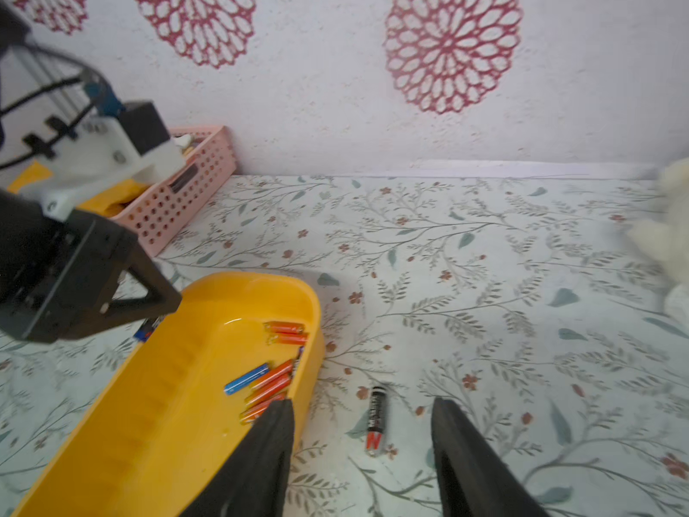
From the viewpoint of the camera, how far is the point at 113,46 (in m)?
0.522

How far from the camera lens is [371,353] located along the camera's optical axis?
291 millimetres

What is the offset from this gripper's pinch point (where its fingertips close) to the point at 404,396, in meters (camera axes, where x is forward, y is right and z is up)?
(0.163, 0.048, -0.067)

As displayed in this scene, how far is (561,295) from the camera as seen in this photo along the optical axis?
28.6cm

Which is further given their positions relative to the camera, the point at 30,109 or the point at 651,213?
the point at 651,213

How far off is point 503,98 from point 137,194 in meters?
0.546

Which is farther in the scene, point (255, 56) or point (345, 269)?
point (255, 56)

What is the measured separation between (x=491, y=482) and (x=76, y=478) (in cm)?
30.3

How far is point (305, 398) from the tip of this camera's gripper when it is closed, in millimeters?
162

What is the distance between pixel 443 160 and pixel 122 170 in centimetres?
43.0

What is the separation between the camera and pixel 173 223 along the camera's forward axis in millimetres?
485

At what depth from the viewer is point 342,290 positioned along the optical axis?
0.351 meters

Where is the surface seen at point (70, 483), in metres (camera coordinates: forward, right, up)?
(0.225, -0.198, -0.152)

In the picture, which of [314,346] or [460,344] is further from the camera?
[460,344]

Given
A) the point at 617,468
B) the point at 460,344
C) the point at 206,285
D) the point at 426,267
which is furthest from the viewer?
the point at 426,267

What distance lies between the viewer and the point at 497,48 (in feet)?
1.163

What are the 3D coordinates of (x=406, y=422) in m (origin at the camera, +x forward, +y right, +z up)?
(0.246, 0.054, -0.130)

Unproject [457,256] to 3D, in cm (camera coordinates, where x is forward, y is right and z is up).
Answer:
(34.6, 14.0, 0.2)

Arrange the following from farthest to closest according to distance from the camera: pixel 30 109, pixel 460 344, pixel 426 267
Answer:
pixel 426 267
pixel 460 344
pixel 30 109

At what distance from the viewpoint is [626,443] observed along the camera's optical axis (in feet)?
0.666

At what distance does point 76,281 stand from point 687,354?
17.32 inches

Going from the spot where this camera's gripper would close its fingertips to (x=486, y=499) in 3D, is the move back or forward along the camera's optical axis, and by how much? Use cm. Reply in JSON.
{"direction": "back", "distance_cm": 3.3}

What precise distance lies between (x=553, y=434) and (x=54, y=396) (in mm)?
497

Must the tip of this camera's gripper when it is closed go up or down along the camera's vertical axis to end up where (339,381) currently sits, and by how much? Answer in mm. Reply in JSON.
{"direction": "down", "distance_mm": 61}

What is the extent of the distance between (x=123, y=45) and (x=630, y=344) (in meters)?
0.803

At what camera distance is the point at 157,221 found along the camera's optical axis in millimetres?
456

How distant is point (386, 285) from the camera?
342mm
